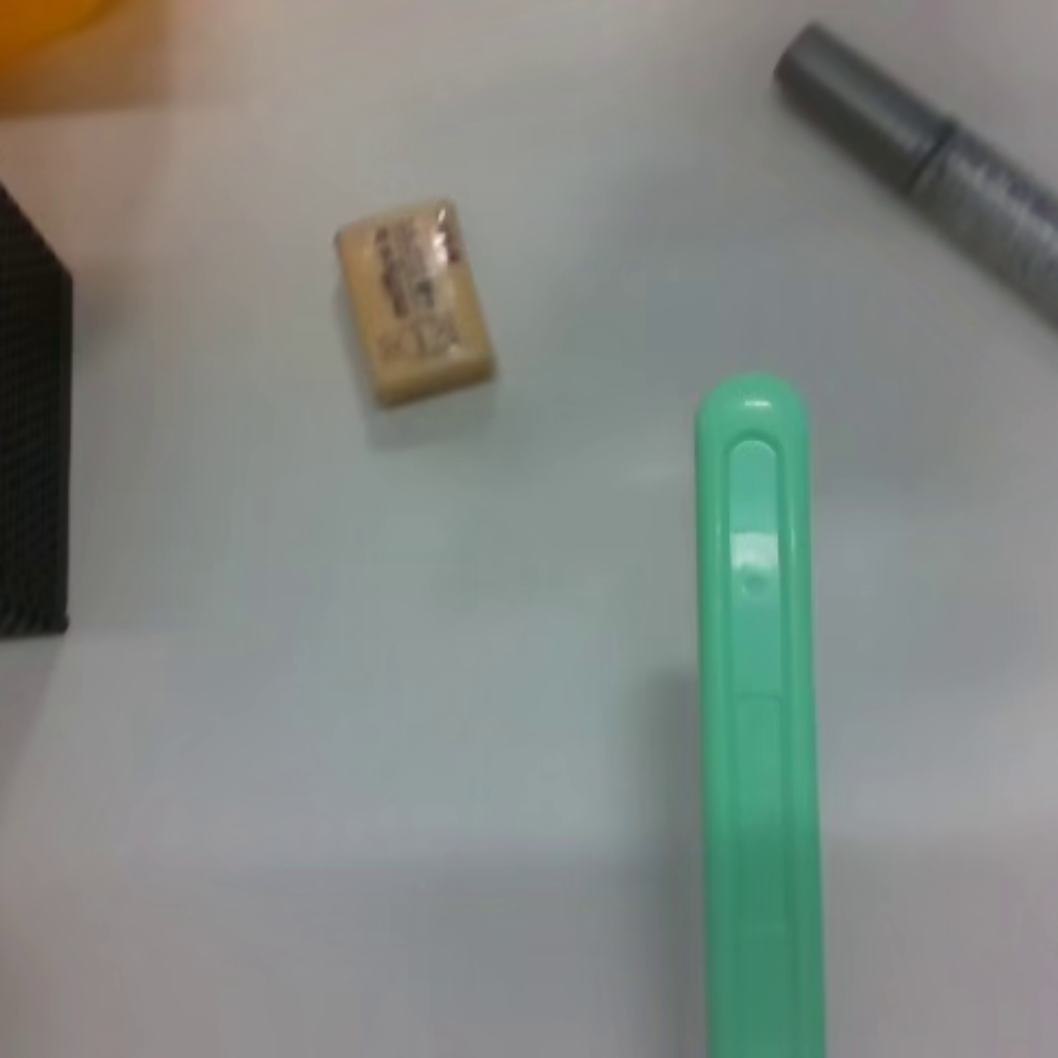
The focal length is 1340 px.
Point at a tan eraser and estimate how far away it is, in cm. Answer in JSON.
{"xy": [417, 305], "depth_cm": 23.7}
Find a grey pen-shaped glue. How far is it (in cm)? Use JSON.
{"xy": [986, 186], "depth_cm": 23.0}
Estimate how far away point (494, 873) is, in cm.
22.4
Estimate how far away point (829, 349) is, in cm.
24.0
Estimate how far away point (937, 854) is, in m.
0.22
